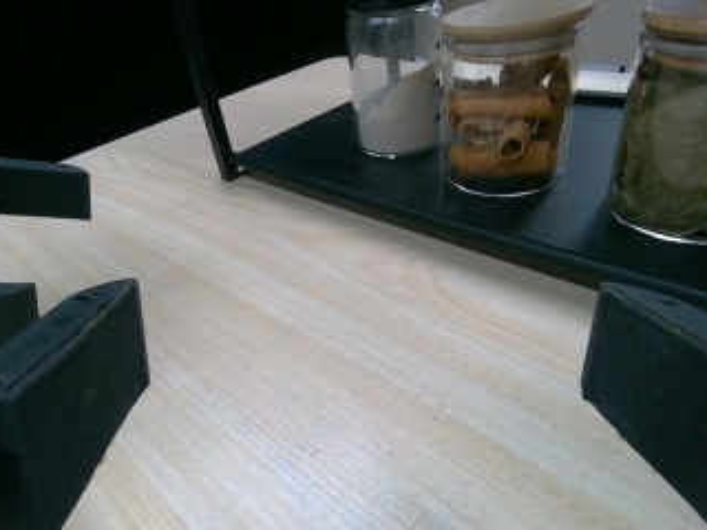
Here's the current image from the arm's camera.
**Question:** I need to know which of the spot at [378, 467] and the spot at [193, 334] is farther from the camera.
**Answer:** The spot at [193, 334].

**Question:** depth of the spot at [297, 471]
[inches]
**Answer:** About 5.7 inches.

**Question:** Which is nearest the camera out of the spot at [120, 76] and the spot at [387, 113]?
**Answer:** The spot at [387, 113].

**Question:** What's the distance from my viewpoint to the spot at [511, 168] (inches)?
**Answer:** About 9.6 inches.

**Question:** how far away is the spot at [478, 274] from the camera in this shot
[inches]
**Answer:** About 8.6 inches.

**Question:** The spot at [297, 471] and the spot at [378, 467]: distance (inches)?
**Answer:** About 1.0 inches.

